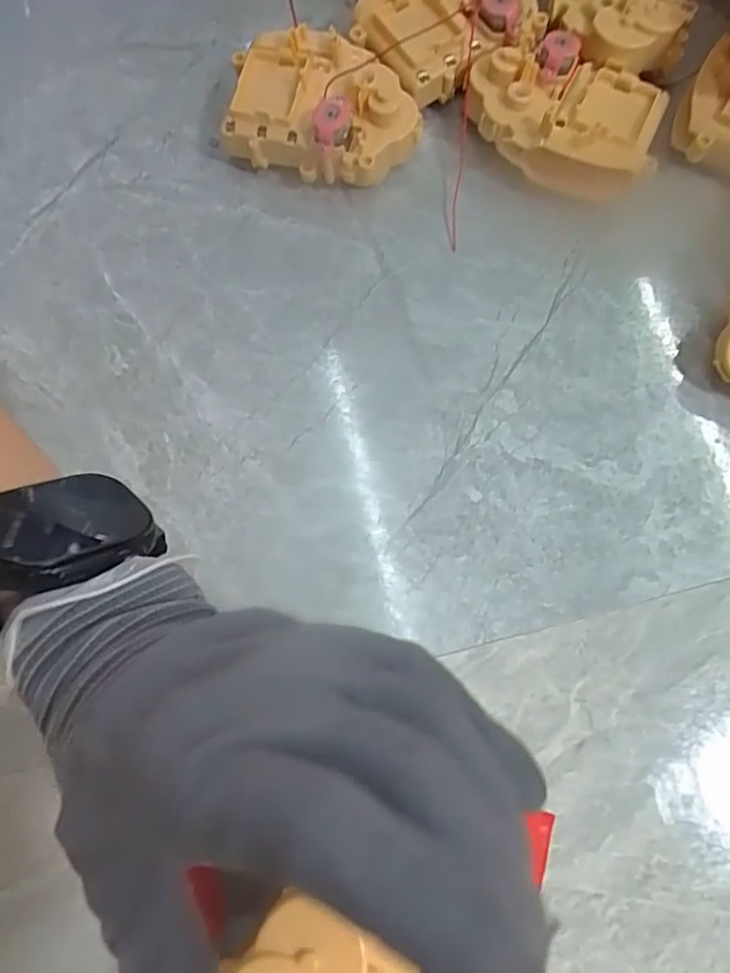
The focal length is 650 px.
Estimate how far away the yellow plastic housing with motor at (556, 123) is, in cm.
34.4
